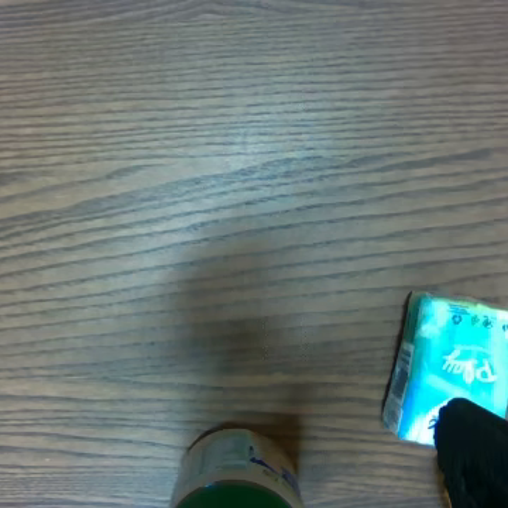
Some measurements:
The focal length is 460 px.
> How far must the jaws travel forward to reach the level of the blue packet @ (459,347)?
11.2cm
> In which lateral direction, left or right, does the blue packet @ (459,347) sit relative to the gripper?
right
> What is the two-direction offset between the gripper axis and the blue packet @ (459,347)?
right 11.7cm; down 6.4cm
